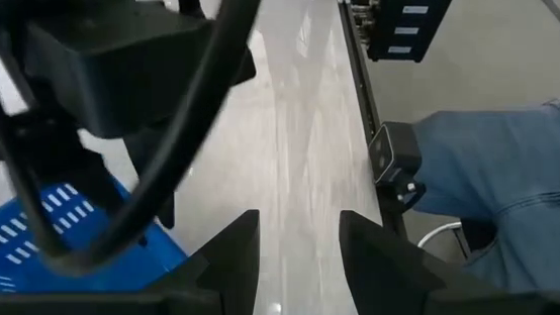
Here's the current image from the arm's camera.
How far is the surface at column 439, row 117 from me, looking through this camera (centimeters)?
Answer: approximately 62.0 centimeters
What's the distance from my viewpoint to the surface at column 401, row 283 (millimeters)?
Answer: approximately 66 millimeters
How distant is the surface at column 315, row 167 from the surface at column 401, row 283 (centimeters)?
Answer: approximately 28.2 centimeters
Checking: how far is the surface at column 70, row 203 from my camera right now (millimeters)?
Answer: approximately 264 millimeters
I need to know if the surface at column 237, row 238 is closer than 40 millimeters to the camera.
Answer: nope
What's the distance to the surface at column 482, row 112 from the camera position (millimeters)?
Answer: approximately 614 millimeters
